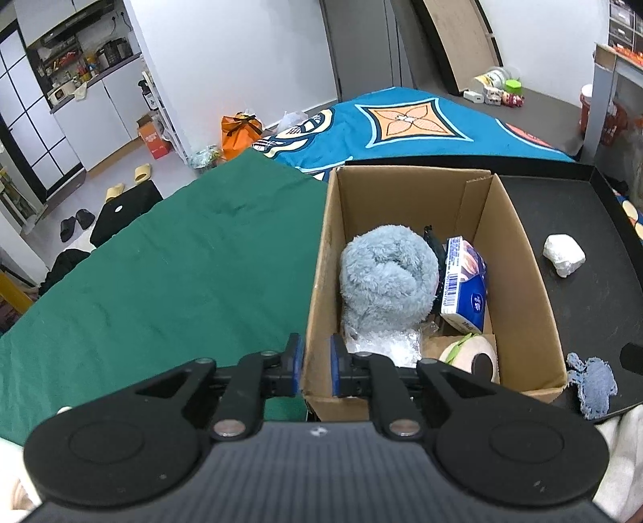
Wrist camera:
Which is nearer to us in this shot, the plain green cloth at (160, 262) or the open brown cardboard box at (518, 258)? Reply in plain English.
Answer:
From the camera's viewpoint, the closer of the plain green cloth at (160, 262) and the open brown cardboard box at (518, 258) is the open brown cardboard box.
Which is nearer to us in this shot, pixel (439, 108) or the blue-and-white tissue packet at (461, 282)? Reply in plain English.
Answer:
From the camera's viewpoint, the closer of pixel (439, 108) and the blue-and-white tissue packet at (461, 282) is the blue-and-white tissue packet at (461, 282).
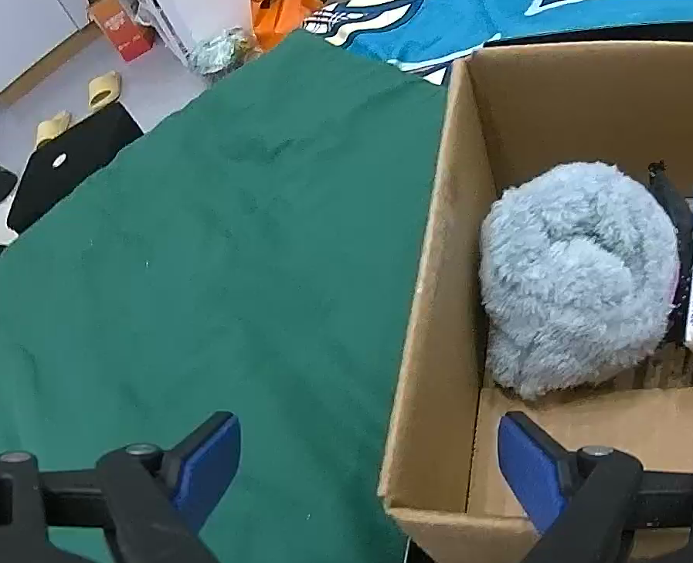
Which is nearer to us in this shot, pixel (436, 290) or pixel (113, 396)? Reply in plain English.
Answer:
From the camera's viewpoint, the closer of pixel (436, 290) and pixel (113, 396) is pixel (436, 290).
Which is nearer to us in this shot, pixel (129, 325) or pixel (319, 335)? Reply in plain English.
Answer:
From the camera's viewpoint, the closer of pixel (129, 325) and pixel (319, 335) is pixel (319, 335).
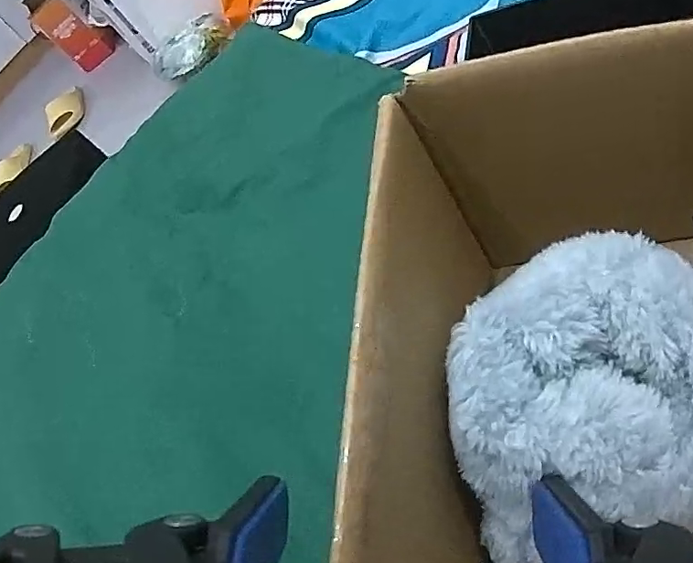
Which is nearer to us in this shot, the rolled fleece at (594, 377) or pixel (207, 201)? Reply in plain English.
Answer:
From the camera's viewpoint, the closer of the rolled fleece at (594, 377) and pixel (207, 201) is the rolled fleece at (594, 377).
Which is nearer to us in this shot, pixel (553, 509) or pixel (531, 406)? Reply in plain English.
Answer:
From the camera's viewpoint, the closer of pixel (553, 509) and pixel (531, 406) is pixel (553, 509).
